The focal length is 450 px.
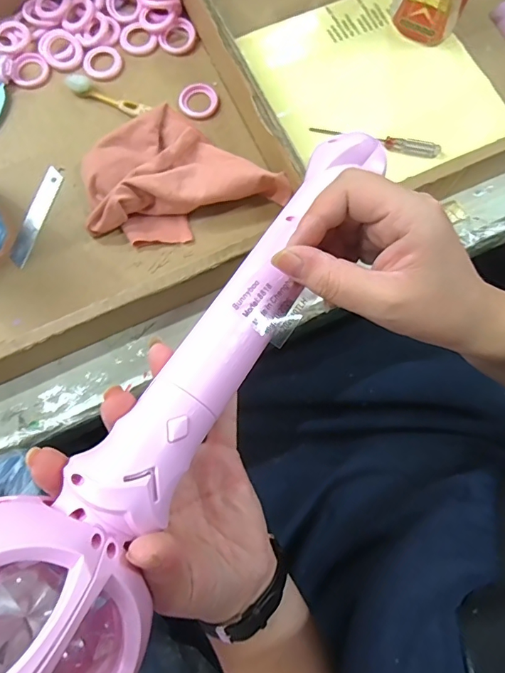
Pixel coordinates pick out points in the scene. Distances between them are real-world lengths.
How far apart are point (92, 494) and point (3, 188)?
357 mm

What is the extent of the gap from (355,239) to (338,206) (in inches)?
1.58

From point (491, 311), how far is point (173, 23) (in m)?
0.424

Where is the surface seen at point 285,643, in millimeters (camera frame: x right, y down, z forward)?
(20, 183, 269)

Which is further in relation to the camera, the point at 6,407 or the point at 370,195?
the point at 6,407

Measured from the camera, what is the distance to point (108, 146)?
40.9 centimetres

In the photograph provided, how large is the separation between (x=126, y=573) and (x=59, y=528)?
0.102 feet

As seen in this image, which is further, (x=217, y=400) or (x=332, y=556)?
(x=332, y=556)

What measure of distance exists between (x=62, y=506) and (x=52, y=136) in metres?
0.384

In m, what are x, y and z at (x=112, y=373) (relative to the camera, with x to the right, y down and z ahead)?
(-0.120, 0.032, 0.386)

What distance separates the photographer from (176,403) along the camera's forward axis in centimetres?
20.8

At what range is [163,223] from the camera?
407mm

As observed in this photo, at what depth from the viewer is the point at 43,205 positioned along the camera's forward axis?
1.381 feet

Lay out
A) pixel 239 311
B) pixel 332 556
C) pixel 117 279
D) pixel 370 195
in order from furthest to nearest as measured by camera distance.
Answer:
1. pixel 117 279
2. pixel 332 556
3. pixel 239 311
4. pixel 370 195

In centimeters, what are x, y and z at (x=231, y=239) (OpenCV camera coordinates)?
(-1.9, -8.8, 41.1)

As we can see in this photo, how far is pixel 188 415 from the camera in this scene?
8.20 inches

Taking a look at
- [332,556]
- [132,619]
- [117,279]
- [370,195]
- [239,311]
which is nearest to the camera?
[132,619]

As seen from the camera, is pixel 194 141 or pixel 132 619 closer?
pixel 132 619

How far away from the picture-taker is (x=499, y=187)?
16.92 inches

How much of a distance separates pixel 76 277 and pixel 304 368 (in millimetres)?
248

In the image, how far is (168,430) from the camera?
20.3 cm

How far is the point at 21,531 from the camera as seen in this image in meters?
0.168

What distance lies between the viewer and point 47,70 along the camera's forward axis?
0.450 meters
